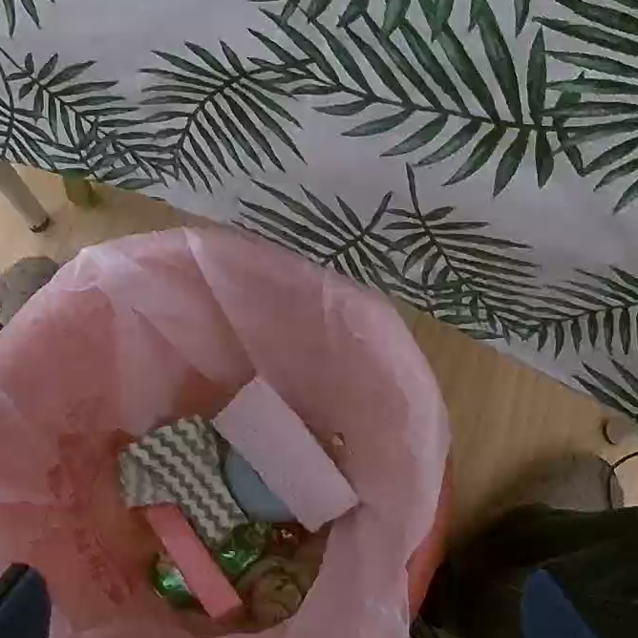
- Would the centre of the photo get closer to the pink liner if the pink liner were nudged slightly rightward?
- yes
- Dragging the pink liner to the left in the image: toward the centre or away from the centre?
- away from the centre
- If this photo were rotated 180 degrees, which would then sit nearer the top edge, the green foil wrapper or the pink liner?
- the green foil wrapper
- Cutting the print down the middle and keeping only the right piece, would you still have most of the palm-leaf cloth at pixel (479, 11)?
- yes
